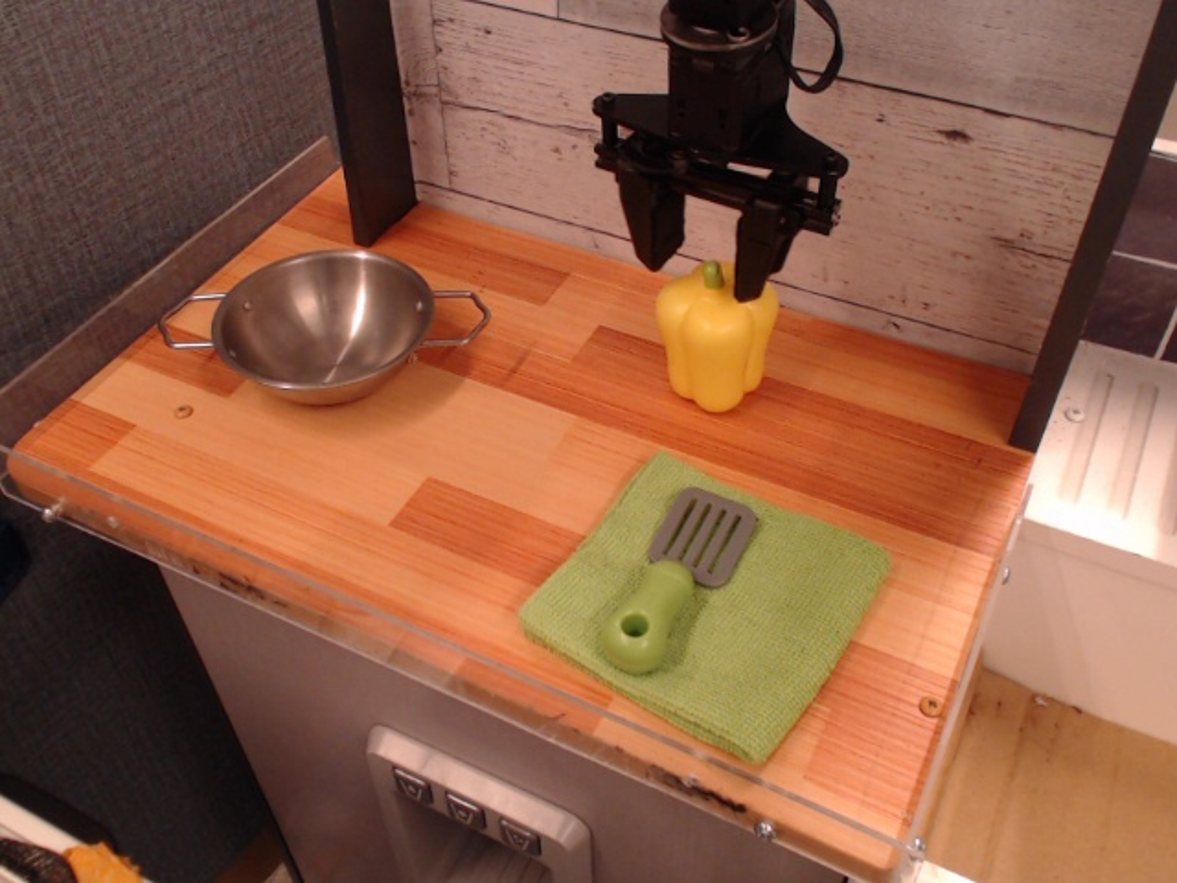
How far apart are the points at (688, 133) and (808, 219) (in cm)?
5.5
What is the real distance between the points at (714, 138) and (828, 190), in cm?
4.5
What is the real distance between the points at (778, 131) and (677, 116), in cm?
3.9
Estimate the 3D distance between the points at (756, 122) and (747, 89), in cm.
2.2
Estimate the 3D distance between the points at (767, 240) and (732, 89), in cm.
6.0
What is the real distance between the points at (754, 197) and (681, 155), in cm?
3.9
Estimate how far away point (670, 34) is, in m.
0.38
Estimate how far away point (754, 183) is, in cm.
42.6
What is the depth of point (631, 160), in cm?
43.4
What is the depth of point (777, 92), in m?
0.42
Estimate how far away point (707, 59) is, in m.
0.37
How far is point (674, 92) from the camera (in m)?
0.40
